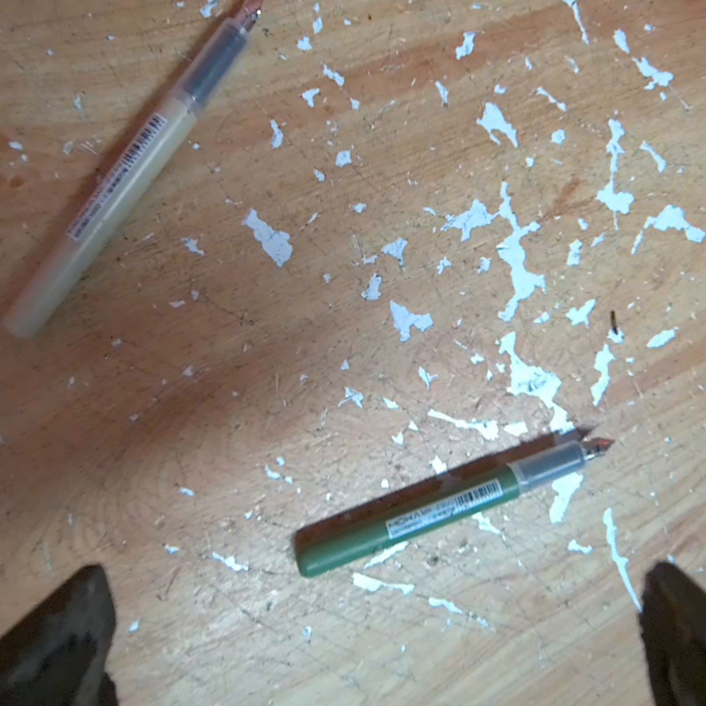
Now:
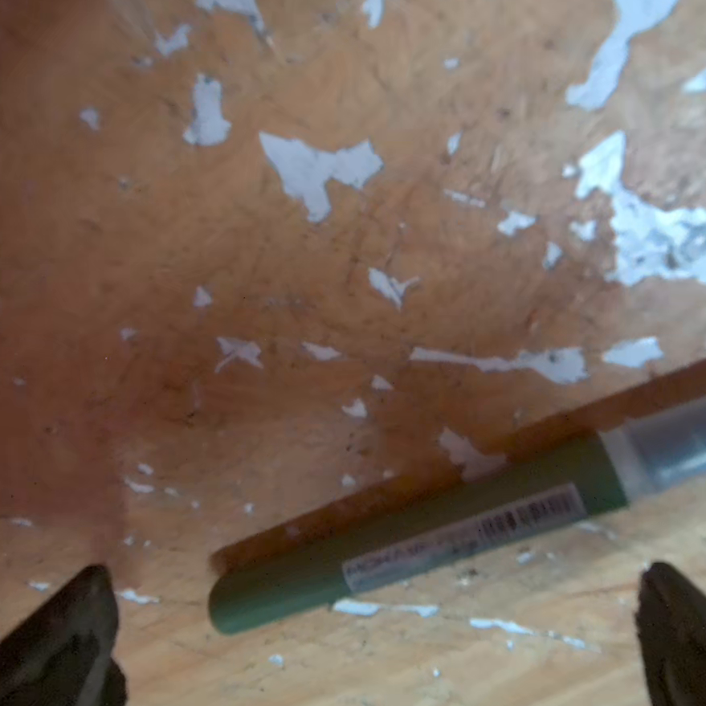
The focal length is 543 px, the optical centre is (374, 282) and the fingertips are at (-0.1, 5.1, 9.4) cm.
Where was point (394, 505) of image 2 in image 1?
[404, 504]
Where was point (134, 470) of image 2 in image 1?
[273, 461]
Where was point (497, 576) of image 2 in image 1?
[448, 563]
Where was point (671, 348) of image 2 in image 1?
[530, 428]
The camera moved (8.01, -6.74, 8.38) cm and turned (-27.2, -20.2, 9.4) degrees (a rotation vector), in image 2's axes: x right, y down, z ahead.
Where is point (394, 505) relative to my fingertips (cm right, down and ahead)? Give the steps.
Match in image 1: (404, 504)
Lens distortion: small
With the camera's turn undone = (404, 504) rotated by (27.2, 20.2, -9.4) degrees = (618, 216)
Parallax in y = 216 - 505 = -289 px
Pixels from centre = 216 - 282 = -66 px
Depth = (focal length × move down - pixels from centre × move ahead) / parallax = (543 × (-6.74) - (-66) × 8.38) / (-289) = (-3659.82 - (-553.08)) / (-289) = -3106.74 / (-289) = 10.7 cm
Right of the camera ≈ 0.4 cm
Down from the camera ≈ 4.2 cm
Offset = (right, down, depth) - fingertips = (0.4, 4.2, 10.7) - (-0.1, 5.1, 9.4) = (0.5, -0.9, 1.3) cm
If I closed now, would that point be between the fingertips? no
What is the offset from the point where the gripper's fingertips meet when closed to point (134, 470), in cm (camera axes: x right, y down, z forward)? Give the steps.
Match in image 1: (273, 461)
Lens distortion: small
With the camera's turn undone = (273, 461) rotated by (27.2, 20.2, -9.4) degrees = (478, 193)
Parallax in x = 478 - 134 = 344 px
Pixels from centre = 478 - 374 = 104 px
Depth = (focal length × move right - pixels from centre × move ahead) / parallax = (543 × 8.01 - 104 × 8.38) / 344 = (4349.43 - 871.52) / 344 = 3477.91 / 344 = 10.1 cm
Right of the camera ≈ -4.5 cm
Down from the camera ≈ 3.3 cm
Offset = (right, down, depth) - fingertips = (-4.5, 3.3, 10.1) - (-0.1, 5.1, 9.4) = (-4.4, -1.8, 0.7) cm
If I closed now, would that point be between the fingertips? maybe
